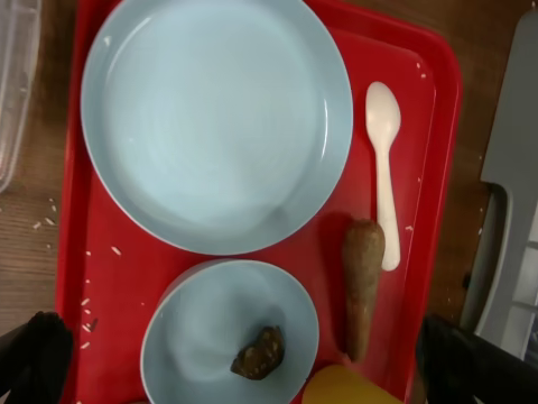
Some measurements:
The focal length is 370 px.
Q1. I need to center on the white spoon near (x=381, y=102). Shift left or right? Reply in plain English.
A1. Relative to the end effector, the white spoon near (x=381, y=102) falls on the right.

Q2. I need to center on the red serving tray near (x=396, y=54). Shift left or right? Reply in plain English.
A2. Relative to the end effector, the red serving tray near (x=396, y=54) falls on the right.

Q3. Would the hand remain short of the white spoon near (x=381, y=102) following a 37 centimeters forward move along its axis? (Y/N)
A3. N.

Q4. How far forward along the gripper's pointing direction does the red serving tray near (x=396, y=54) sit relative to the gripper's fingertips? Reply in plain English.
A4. The forward offset of the red serving tray near (x=396, y=54) from the gripper's fingertips along the approach axis is 24.9 centimeters.

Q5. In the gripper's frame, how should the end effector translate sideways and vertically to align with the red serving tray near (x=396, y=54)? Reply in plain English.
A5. The in-plane displacement from the gripper axis to the red serving tray near (x=396, y=54) amounts to 12.5 centimeters to the right and 5.1 centimeters up.

